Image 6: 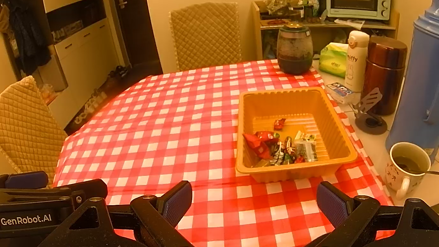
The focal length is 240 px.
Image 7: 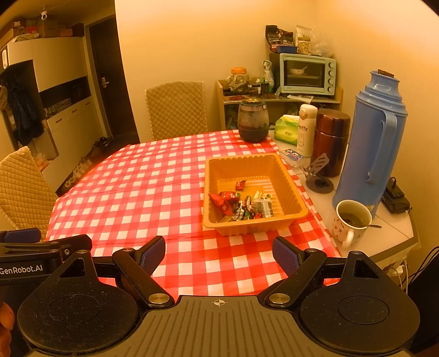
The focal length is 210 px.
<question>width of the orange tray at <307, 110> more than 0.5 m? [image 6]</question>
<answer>no</answer>
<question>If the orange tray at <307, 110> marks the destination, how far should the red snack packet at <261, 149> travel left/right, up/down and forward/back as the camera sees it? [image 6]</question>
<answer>0.125 m right; 0.087 m up; 0.153 m forward</answer>
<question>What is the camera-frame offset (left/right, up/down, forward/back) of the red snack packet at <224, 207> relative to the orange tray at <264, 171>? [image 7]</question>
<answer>0.124 m left; 0.094 m down; 0.149 m back</answer>
